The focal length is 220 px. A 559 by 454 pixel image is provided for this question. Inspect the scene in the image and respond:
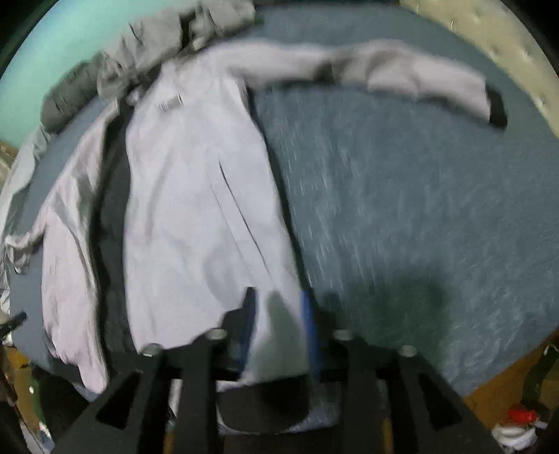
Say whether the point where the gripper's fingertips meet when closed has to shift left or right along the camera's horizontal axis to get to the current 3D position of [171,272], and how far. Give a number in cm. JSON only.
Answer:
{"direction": "left", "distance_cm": 9.4}

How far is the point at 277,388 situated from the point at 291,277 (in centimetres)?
8.3

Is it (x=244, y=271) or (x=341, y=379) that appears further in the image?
(x=244, y=271)

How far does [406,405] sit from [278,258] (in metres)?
0.120

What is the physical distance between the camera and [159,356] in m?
0.063

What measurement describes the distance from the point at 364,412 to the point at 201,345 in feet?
0.202

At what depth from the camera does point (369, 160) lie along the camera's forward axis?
16.8 centimetres

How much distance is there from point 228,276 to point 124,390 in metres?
0.116

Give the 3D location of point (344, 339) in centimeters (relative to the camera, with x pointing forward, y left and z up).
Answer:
(7.8, -2.6, -4.0)

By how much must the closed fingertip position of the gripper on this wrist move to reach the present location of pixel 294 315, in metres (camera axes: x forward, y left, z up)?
(0.006, -0.009, -0.013)

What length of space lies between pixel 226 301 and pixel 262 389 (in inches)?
2.83

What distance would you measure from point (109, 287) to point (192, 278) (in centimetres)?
13.8

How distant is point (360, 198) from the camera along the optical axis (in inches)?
6.37

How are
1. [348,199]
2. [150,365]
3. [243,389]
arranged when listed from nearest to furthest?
1. [150,365]
2. [243,389]
3. [348,199]

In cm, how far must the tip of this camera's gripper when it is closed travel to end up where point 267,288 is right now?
1.9

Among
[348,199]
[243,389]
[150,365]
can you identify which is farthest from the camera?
[348,199]

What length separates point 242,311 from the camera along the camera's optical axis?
9.8 cm

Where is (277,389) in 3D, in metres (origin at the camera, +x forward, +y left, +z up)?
(0.129, 0.001, -0.107)

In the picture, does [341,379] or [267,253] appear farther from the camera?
[267,253]

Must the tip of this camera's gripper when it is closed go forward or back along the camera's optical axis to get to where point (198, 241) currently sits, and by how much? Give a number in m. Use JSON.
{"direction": "forward", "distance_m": 0.040}

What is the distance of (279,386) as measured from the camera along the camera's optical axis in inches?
5.02

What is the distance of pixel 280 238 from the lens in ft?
0.501

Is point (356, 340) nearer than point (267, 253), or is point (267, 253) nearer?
point (356, 340)

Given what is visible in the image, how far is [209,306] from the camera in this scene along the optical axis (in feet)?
0.501

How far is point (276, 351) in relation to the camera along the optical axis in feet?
0.431

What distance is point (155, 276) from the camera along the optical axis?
6.99 inches

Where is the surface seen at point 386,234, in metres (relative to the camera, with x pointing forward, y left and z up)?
(0.150, -0.082, 0.004)
